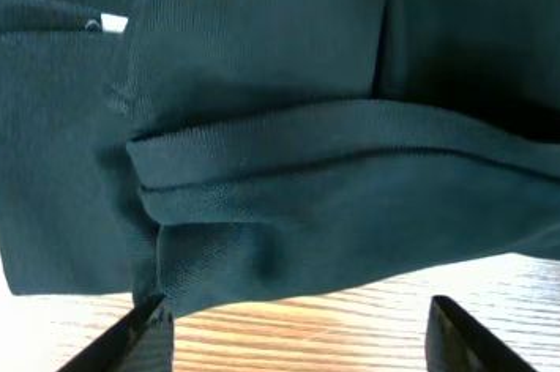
### Shift needed to aim at the dark cloth seen at column 388, row 98, excluding any forward motion?
[a] right by 3.0 cm and up by 0.7 cm
[b] left by 3.0 cm and up by 0.7 cm
[a] right by 3.0 cm and up by 0.7 cm

### Estimate depth: the dark cloth seen at column 388, row 98.
[a] 3.7 cm
[b] 17.7 cm
[c] 1.7 cm
[d] 8.1 cm
[b] 17.7 cm

